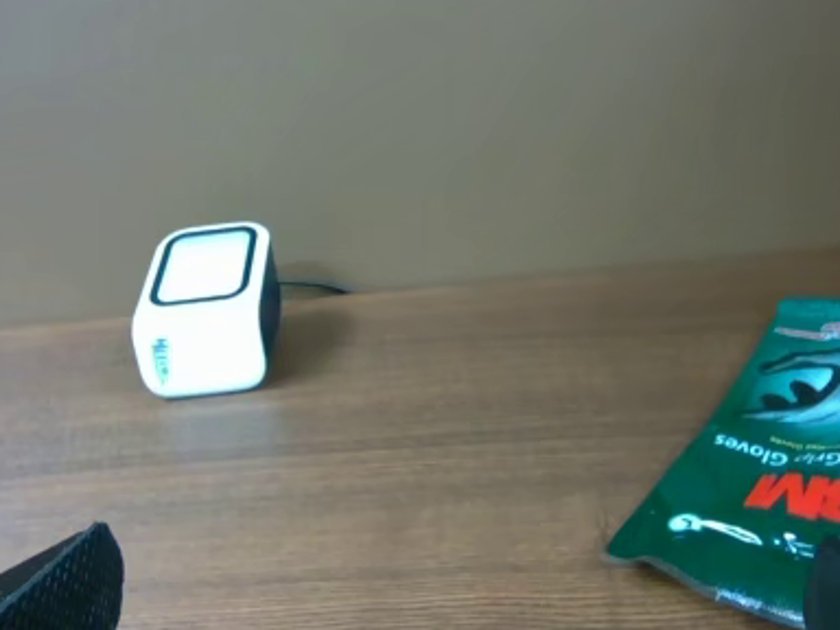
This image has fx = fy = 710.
Distance from the fingertips to the pack at <836, 447>: 323 mm.
